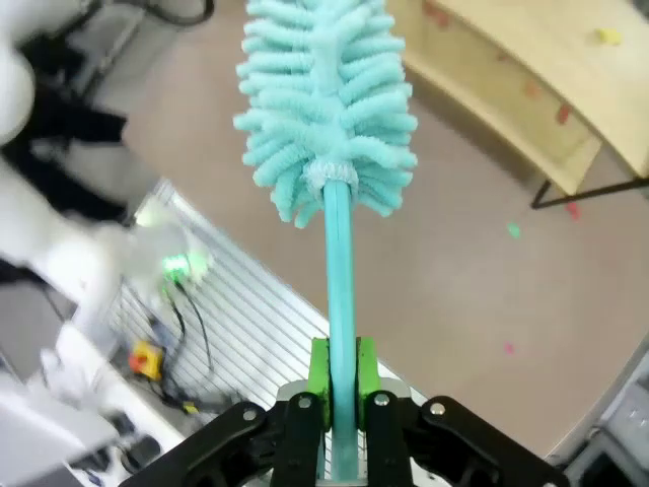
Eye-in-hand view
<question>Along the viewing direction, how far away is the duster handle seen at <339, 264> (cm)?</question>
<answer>Approximately 12 centimeters.</answer>
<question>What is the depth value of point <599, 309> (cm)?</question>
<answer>Approximately 57 centimeters.</answer>
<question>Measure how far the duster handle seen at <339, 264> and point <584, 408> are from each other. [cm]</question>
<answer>Approximately 78 centimeters.</answer>
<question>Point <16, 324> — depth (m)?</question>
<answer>Approximately 2.05 meters.</answer>
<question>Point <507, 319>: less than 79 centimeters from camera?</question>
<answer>Yes.</answer>
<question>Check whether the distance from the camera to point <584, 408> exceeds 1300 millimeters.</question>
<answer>No.</answer>
